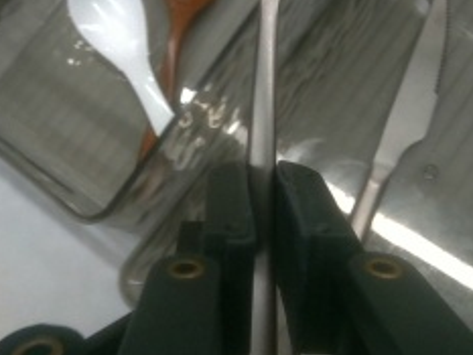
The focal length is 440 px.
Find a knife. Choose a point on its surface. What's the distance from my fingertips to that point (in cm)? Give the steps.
Where the fingertips would meet: pixel (255, 192), depth ~ 11.2 cm
Knife: pixel (413, 106), depth ~ 23.8 cm
Ahead = object depth - fingertip depth = 23.8 - 11.2 = 12.6 cm
Right of the fingertips ~ 9.5 cm
Down from the fingertips ~ -3.9 cm
Distance = sqrt(ahead**2 + right**2 + down**2) = sqrt(12.6**2 + 9.5**2 + (-3.9)**2) = 16.3 cm
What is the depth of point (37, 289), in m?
0.246
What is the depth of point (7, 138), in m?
0.273
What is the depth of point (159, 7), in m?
0.280
